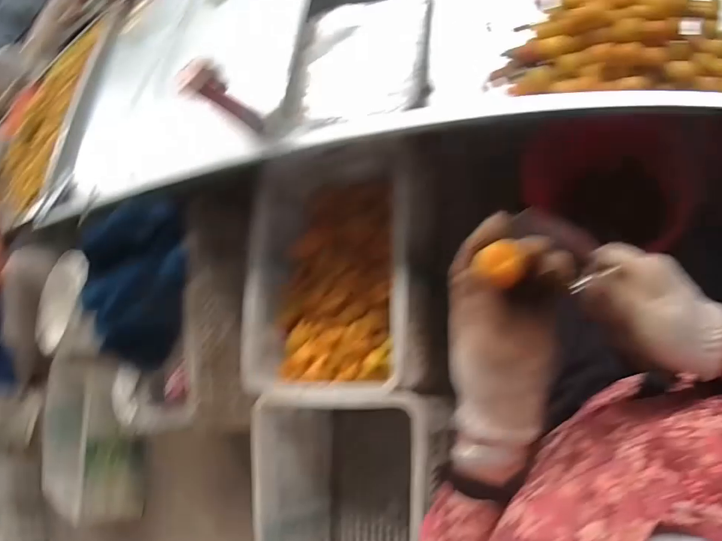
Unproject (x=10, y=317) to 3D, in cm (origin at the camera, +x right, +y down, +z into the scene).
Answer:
(-135.6, 14.7, 139.5)

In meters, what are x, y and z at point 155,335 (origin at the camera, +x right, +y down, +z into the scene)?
(-0.466, 0.142, 0.964)

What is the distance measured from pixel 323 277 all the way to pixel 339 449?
1.288ft

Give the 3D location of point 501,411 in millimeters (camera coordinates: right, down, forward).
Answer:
(104, 102, 316)

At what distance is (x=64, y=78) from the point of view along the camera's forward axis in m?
1.529

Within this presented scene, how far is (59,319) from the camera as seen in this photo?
1239 millimetres

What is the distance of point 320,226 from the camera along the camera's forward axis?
1.071m

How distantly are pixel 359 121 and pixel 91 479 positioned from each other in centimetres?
135.3

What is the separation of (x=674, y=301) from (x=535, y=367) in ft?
0.379

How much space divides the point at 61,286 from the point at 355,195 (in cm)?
97.4

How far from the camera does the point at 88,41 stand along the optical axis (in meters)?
1.528

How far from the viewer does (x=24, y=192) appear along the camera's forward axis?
1432 mm

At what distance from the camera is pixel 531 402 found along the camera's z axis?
0.315 m

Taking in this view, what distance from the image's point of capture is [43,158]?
1419mm

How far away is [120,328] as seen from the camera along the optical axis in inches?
38.29

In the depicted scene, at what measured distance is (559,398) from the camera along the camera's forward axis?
1.425ft

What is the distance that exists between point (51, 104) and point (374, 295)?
5.345 ft
